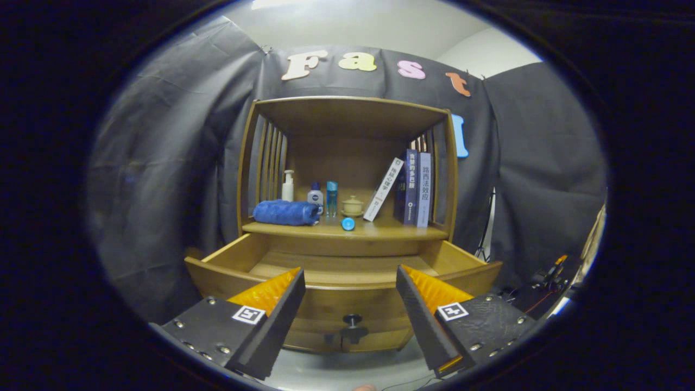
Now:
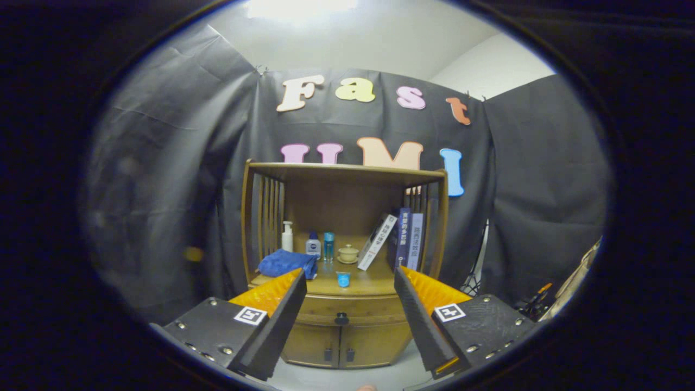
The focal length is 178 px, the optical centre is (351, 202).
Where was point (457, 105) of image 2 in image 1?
[457, 79]
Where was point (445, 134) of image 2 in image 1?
[446, 101]
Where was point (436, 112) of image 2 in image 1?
[437, 82]
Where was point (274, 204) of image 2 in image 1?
[275, 155]
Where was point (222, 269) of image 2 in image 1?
[217, 233]
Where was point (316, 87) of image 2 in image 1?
[320, 59]
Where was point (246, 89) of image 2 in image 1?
[252, 64]
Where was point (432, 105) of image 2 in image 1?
[432, 77]
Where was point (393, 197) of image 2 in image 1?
[399, 149]
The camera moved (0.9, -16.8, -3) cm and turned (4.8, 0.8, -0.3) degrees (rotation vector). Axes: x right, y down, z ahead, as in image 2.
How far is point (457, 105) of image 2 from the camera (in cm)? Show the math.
Match in image 1: (457, 79)
Lens distortion: too large to triangulate
Depth ~ 99.4 cm
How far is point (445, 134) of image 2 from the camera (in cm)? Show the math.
Match in image 1: (446, 101)
Lens distortion: too large to triangulate
Depth ~ 92.9 cm
